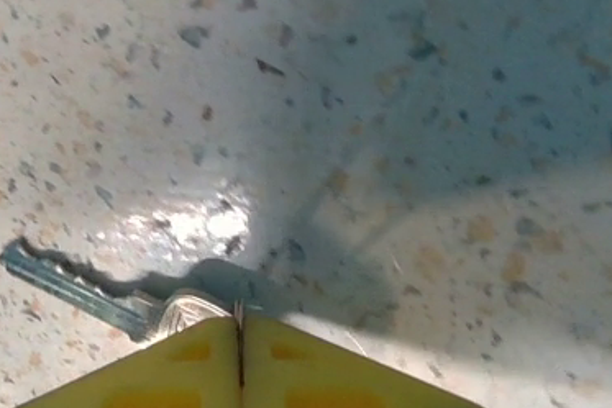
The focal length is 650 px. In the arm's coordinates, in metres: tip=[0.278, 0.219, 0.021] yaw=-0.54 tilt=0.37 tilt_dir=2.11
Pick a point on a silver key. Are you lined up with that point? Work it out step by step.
Silver key: at (71, 282)
Going straight down, the gripper lands at: (265, 310)
Gap right in the image: about -0.036 m
Gap up in the image: about -0.002 m
Image right, in the arm's axes = (cos(yaw), sin(yaw)) = (cos(-0.54), sin(-0.54)) = (0.858, -0.514)
Image up, in the arm's axes = (-sin(yaw), cos(yaw)) = (0.514, 0.858)
Move = gap right * image right + gap up * image up = -0.036 * (0.858, -0.514) + (-0.002) * (0.514, 0.858) = (-0.032, 0.017) m
Goal = tip + move = (0.278, 0.219) + (-0.032, 0.017) = (0.246, 0.236) m
Distance to move = sqrt((-0.032)^2 + 0.017^2) = 0.036 m
Lined up (within 0.02 m)? 0.036 >= 0.02, so no
